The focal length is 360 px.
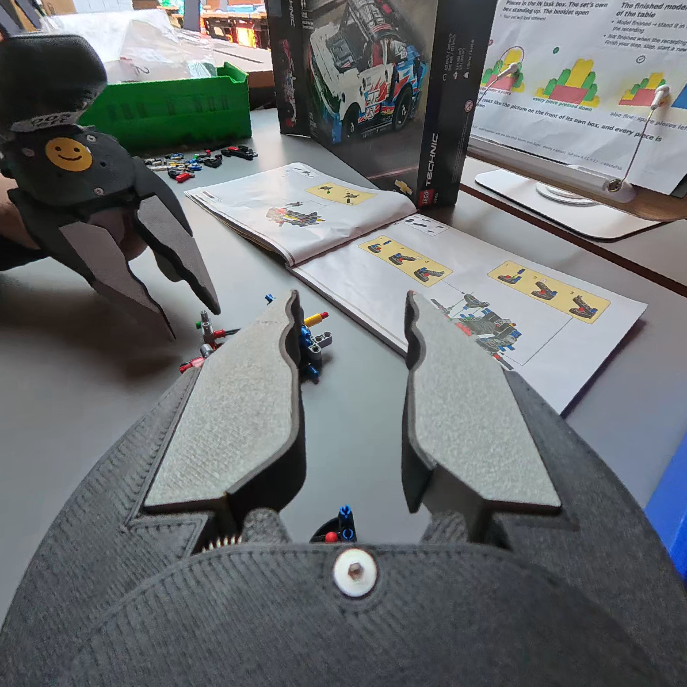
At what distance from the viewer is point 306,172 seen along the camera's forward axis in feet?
1.812

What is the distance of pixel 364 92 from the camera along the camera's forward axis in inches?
18.55

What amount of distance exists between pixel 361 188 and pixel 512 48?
0.236 m

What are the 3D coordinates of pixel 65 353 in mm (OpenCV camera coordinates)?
(-215, 7, 286)

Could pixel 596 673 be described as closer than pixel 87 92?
Yes

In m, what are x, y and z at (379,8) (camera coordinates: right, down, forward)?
(0.042, -0.385, 0.388)

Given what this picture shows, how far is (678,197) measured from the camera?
0.999 feet

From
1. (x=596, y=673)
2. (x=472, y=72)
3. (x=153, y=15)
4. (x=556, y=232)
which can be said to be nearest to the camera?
(x=596, y=673)

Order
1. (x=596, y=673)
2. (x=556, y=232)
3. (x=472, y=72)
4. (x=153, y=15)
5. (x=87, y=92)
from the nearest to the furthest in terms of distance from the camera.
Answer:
(x=596, y=673) < (x=87, y=92) < (x=472, y=72) < (x=556, y=232) < (x=153, y=15)

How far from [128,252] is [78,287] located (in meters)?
0.082

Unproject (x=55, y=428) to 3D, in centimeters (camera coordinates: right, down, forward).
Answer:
(-18.5, 5.4, 23.9)

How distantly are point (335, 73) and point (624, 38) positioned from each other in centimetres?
37.1

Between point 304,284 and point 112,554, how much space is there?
0.302 m

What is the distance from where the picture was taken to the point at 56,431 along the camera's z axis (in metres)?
0.237

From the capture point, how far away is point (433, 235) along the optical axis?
1.300 feet

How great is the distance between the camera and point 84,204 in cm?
25.0

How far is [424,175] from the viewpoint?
1.369 feet

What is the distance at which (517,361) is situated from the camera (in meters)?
0.263

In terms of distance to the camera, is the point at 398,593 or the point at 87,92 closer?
the point at 398,593

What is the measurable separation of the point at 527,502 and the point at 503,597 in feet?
0.064

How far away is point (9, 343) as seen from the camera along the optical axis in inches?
11.64

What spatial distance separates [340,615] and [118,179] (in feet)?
1.024
